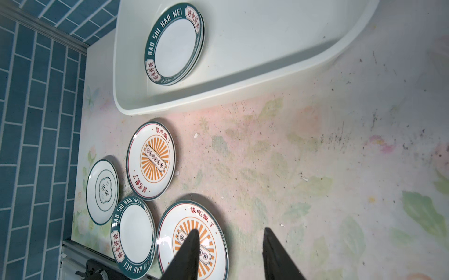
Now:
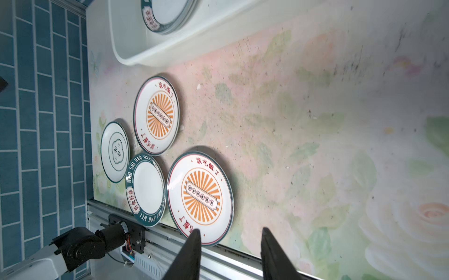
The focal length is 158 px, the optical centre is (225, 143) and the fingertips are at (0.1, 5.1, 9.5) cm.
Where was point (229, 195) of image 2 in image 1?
[223, 249]
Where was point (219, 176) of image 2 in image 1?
[213, 228]
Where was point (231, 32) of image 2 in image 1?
[230, 98]
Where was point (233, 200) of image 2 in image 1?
[228, 255]
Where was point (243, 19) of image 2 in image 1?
[241, 92]
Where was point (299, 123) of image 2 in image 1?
[292, 182]
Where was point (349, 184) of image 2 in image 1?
[341, 248]
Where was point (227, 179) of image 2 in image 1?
[221, 232]
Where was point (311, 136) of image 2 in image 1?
[303, 196]
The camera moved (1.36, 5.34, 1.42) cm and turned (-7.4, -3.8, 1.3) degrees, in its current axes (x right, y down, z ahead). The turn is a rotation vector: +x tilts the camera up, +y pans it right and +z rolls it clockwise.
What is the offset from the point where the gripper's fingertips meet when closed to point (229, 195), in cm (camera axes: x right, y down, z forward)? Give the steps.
Match in image 1: (223, 249)
Lens distortion: small, but non-square pixels can throw off triangulation
Depth by eye ≈ 28.8 cm
Right of the camera ≈ 0.6 cm
Down from the camera ≈ 8.7 cm
From the fingertips = (right, down, depth) - fingertips = (0.6, 8.7, 28.8) - (0.1, 5.1, 9.5) = (0.5, 3.6, 19.3) cm
Would closing now pinch that exact spot? no
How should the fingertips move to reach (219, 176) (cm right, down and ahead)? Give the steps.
Match in image 1: (213, 228)
Lens distortion: small, but non-square pixels can throw off triangulation
Depth by eye ≈ 30.6 cm
Right of the camera ≈ -1.2 cm
Down from the camera ≈ 5.9 cm
From the fingertips = (right, down, depth) - fingertips = (-1.2, 5.9, 30.6) - (0.1, 5.1, 9.5) = (-1.3, 0.8, 21.1) cm
Would closing now pinch that exact spot? no
